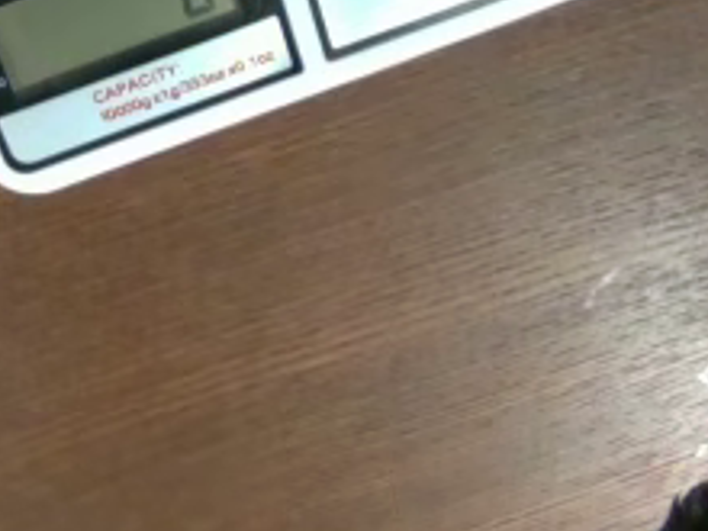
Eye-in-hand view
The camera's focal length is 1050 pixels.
The camera sees pixel <670, 474> at a depth of 30.7 cm.
The camera sees pixel <17, 56> at a depth of 21.0 cm.
The camera sees pixel <458, 355> at a depth of 28.0 cm.
The camera sees pixel <407, 403> at a depth of 28.1 cm.
The camera sees pixel <648, 345> at a depth of 29.2 cm.
The camera sees pixel <571, 1> at a depth of 25.6 cm.
In camera coordinates, pixel <233, 56> has a depth of 22.3 cm.
